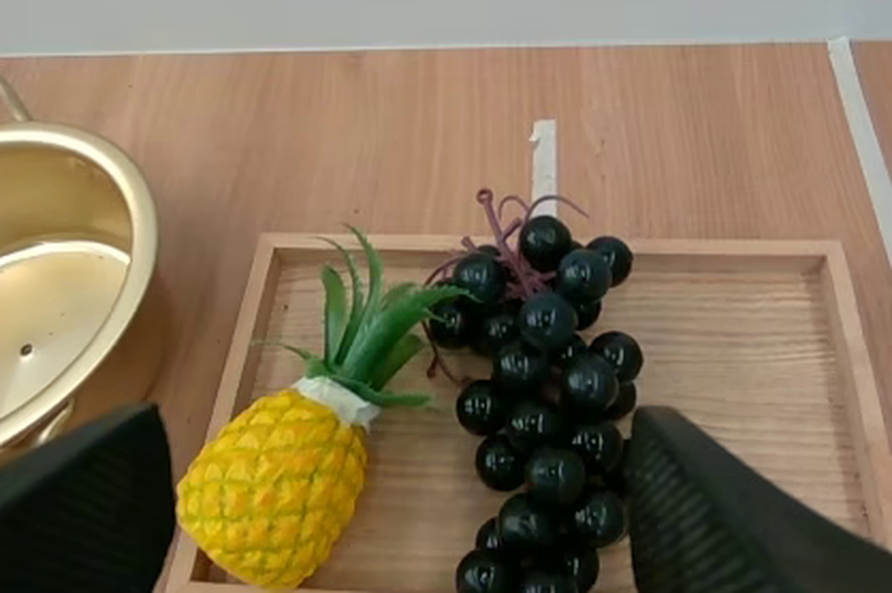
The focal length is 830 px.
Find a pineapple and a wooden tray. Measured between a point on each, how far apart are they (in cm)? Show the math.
Pineapple: pixel (269, 491), depth ≈ 26.8 cm
Wooden tray: pixel (745, 327), depth ≈ 35.4 cm
Gap across the image ≈ 18.6 cm
Depth gap = 35.4 - 26.8 = 8.6 cm
Total distance = sqrt(gap across the image^2 + depth gap^2) = sqrt(18.6^2 + 8.6^2) = 20.5 cm
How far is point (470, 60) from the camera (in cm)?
47.5
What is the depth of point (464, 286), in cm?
32.3
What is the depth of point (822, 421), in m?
0.328
